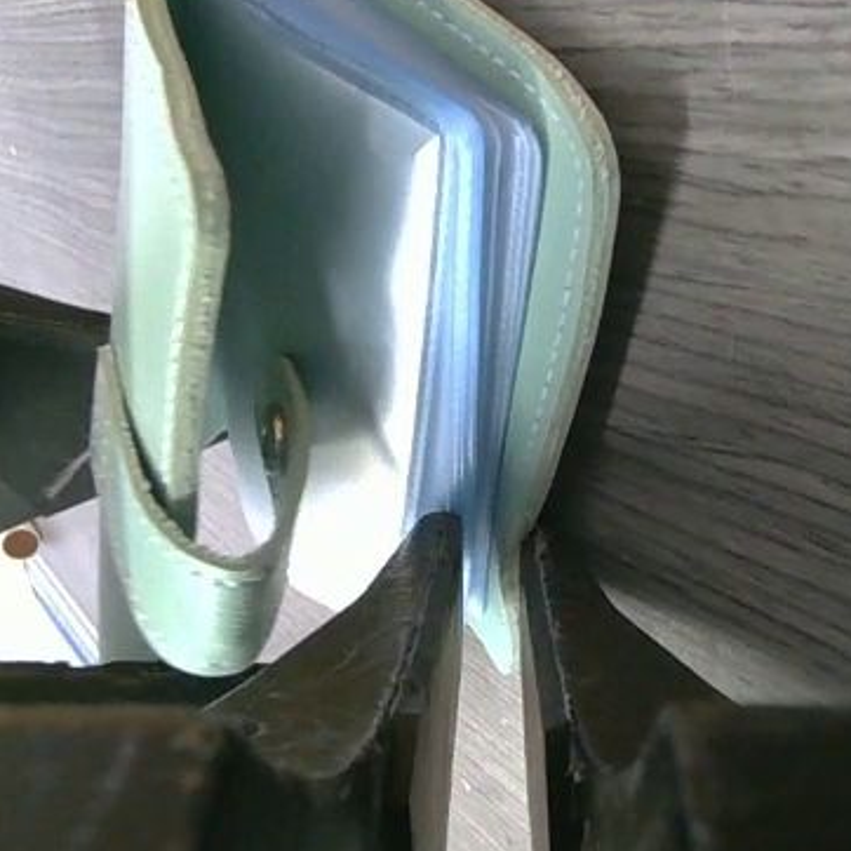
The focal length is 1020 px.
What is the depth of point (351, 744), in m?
0.067
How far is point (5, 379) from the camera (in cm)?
18.7
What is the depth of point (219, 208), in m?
0.114
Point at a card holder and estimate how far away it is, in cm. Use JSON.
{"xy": [370, 165], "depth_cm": 13.4}
